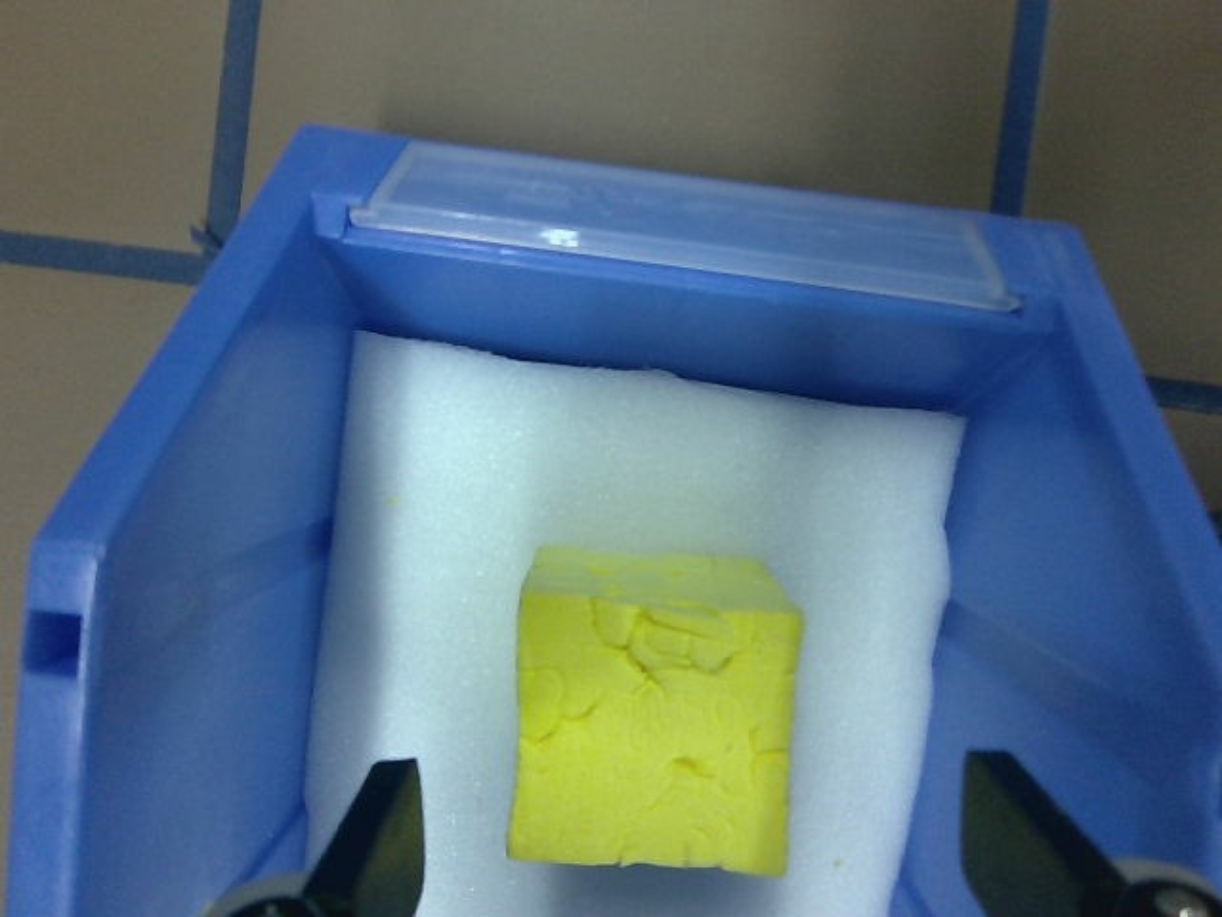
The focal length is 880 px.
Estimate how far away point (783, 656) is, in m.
0.19
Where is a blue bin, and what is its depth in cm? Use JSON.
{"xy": [153, 572], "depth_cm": 15.5}
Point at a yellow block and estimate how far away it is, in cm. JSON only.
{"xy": [657, 707], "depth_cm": 18.7}
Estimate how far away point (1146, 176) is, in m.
0.27
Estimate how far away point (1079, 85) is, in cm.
26.8
